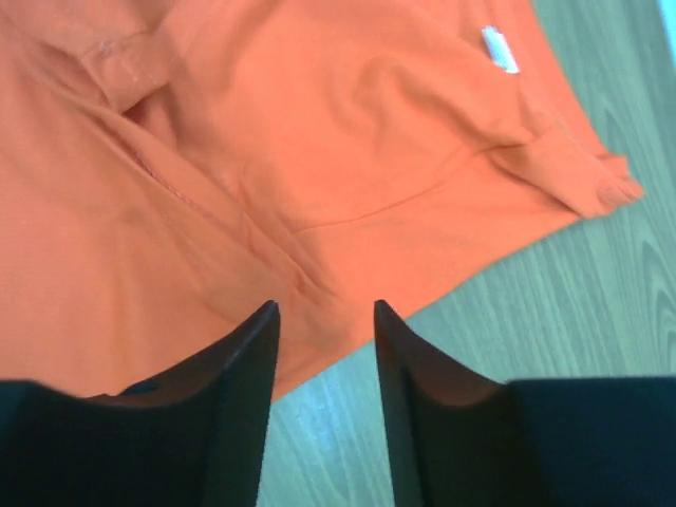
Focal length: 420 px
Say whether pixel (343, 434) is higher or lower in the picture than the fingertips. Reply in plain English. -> In the picture, pixel (343, 434) appears lower than the fingertips.
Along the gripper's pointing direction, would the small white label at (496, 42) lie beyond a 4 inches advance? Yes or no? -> yes
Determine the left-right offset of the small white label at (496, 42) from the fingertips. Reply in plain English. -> The TCP must translate sideways to align with the small white label at (496, 42), by 3.7 inches right.
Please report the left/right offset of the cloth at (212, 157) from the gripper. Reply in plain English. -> Measured left/right from the fingertips, the cloth at (212, 157) sits 2.2 inches left.
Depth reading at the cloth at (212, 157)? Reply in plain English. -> The distance between the lens and the cloth at (212, 157) is 8.0 inches.
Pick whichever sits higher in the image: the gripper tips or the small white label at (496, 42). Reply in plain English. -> The small white label at (496, 42) is higher in the image.
